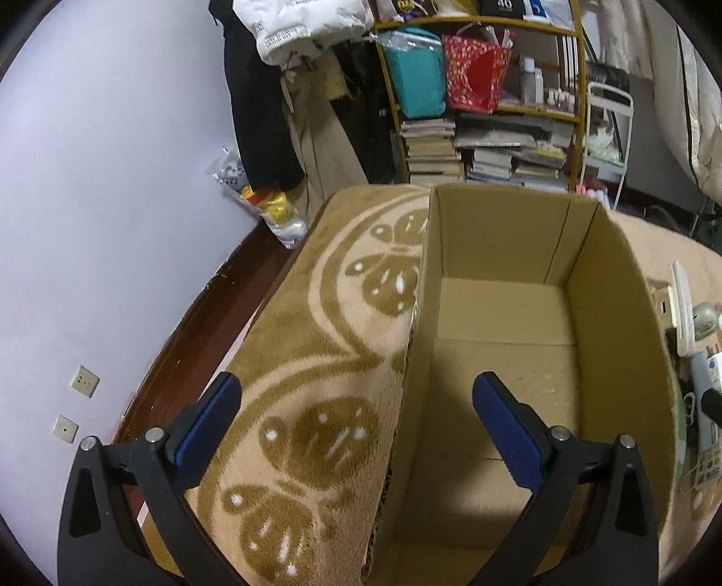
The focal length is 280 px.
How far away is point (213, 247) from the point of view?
985 millimetres

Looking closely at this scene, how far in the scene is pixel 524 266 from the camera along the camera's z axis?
0.728ft

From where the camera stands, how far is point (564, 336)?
0.196 m

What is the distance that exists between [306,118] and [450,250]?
2.630 ft

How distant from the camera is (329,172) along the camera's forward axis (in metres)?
0.950

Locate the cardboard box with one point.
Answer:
(600, 289)

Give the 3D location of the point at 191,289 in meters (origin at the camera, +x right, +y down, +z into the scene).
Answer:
(-0.634, -0.018, 0.934)

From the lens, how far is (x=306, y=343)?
11.26 inches

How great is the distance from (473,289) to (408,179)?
2.858 ft

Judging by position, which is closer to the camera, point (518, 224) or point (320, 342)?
point (518, 224)

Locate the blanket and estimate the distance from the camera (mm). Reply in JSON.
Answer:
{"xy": [316, 343], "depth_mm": 284}

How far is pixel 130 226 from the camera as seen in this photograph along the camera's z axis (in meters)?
0.655

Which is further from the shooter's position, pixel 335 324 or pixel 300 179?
pixel 300 179

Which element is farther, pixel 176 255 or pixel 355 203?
pixel 176 255

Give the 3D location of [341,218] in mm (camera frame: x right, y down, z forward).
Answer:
(-25, -121, 434)

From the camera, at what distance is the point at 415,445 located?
16.3cm

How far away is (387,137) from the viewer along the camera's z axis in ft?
3.021

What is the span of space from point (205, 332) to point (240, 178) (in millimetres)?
604

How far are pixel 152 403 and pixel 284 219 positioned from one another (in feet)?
2.929
